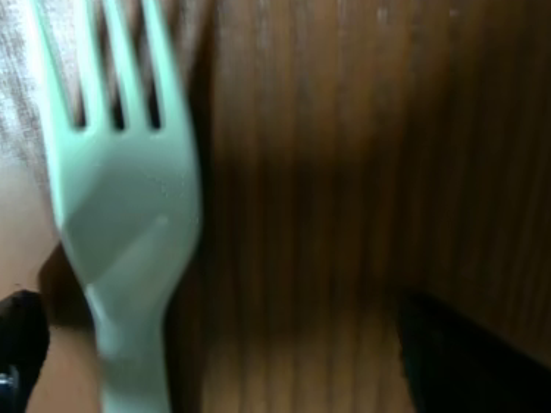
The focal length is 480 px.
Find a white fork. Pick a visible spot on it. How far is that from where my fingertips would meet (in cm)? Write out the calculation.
Where the fingertips would meet: at (213, 318), depth: about 9.5 cm
White fork: at (121, 171), depth: about 7.9 cm
Ahead = object depth - fingertip depth = 7.9 - 9.5 = -1.6 cm
Right of the fingertips: about -1.5 cm
Down from the fingertips: about -3.0 cm
Total distance = sqrt(ahead^2 + right^2 + down^2) = sqrt((-1.6)^2 + (-1.5)^2 + (-3.0)^2) = 3.7 cm
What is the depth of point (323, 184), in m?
0.084
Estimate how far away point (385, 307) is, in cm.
9.4
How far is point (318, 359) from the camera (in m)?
0.100
